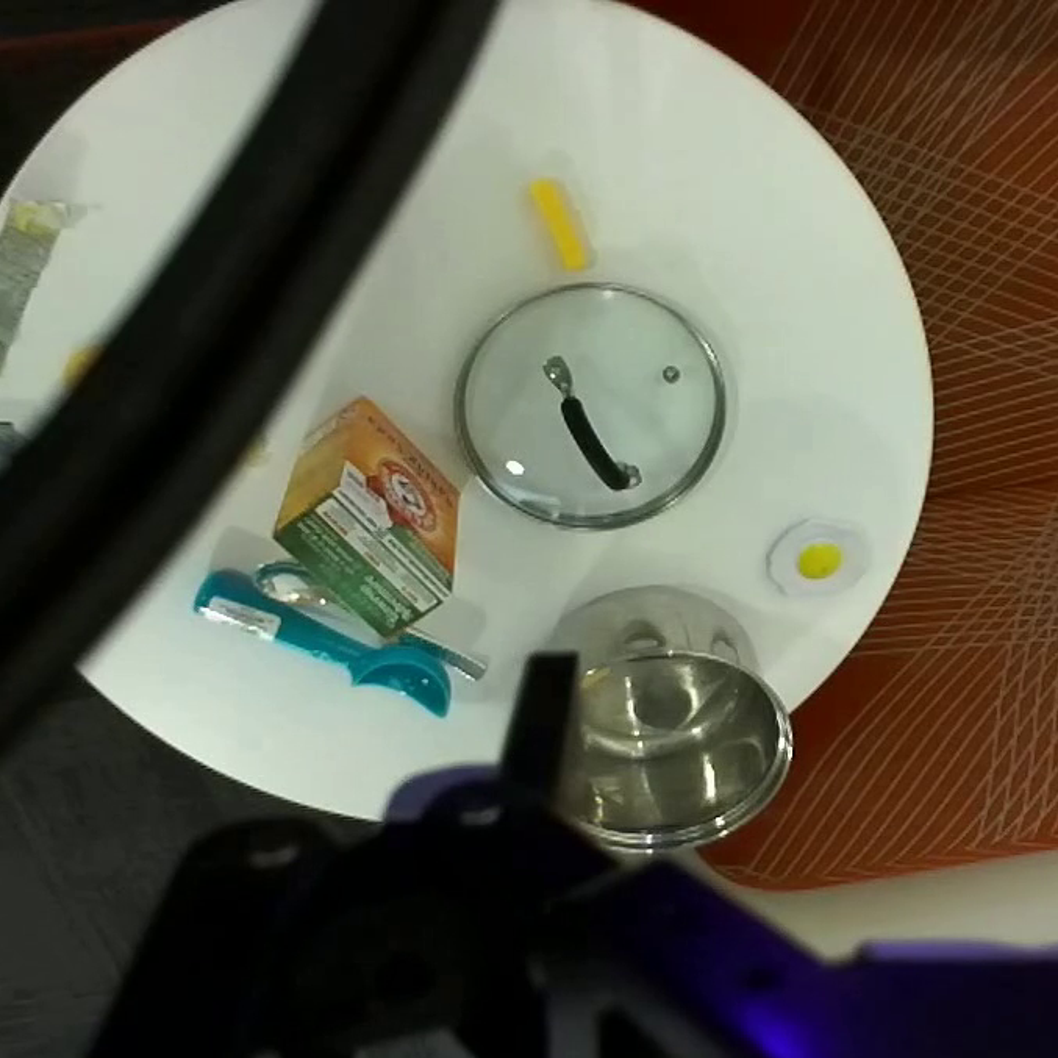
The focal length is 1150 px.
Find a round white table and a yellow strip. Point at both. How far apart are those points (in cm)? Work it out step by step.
Round white table: pixel (825, 313), depth: about 70.6 cm
Yellow strip: pixel (560, 222), depth: about 65.0 cm
Gap across the image: about 16.3 cm
Depth gap = 70.6 - 65.0 = 5.6 cm
Straight-line distance = sqrt(gap across the image^2 + depth gap^2) = sqrt(16.3^2 + 5.6^2) = 17.2 cm
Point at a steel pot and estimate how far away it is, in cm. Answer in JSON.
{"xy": [666, 624], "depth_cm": 76.0}
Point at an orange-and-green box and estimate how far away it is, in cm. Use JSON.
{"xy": [375, 518], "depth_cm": 61.7}
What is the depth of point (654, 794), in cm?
80.4
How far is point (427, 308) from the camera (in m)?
0.675
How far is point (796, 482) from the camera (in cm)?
76.8
